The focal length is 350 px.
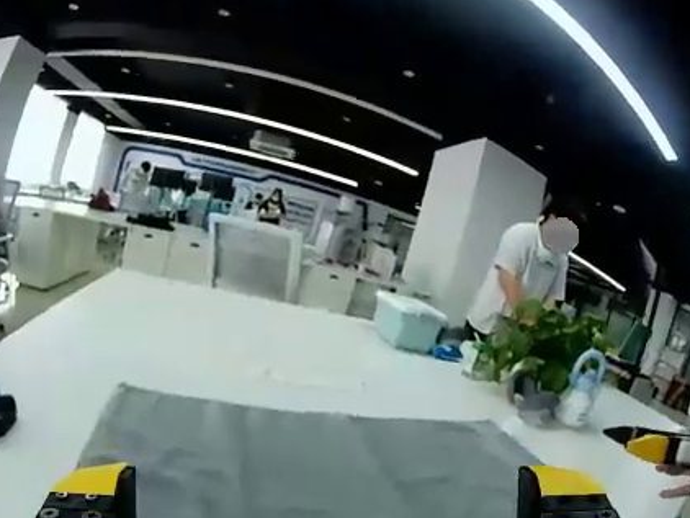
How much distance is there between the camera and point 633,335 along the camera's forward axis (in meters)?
1.449

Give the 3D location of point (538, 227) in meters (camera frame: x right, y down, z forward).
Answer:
(1.026, -0.200, 1.642)

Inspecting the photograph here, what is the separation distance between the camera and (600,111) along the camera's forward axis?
224.7cm

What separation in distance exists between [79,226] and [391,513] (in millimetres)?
3799

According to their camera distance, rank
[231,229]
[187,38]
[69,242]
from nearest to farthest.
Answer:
[231,229] < [69,242] < [187,38]

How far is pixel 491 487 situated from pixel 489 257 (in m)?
3.591

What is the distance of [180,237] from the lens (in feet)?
8.523

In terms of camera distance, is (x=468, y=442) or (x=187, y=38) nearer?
(x=468, y=442)

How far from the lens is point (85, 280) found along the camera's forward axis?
3112 mm

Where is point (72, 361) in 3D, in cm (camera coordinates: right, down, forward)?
(-42.0, 13.8, 39.4)

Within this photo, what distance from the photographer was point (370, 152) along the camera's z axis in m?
5.512

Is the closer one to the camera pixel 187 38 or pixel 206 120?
pixel 187 38

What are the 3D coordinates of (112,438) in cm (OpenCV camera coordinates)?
(-26.1, 18.7, 28.1)

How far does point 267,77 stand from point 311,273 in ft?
8.696

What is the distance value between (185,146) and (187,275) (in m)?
4.043

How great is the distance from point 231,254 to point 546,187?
166.41 inches

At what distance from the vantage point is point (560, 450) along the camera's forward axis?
540 mm

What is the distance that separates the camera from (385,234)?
18.346 ft

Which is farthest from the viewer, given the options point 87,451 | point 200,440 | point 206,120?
point 206,120

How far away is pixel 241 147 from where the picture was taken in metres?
5.833

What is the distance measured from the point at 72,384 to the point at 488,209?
385.3 cm

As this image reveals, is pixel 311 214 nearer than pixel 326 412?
No

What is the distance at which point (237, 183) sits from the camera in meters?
5.763
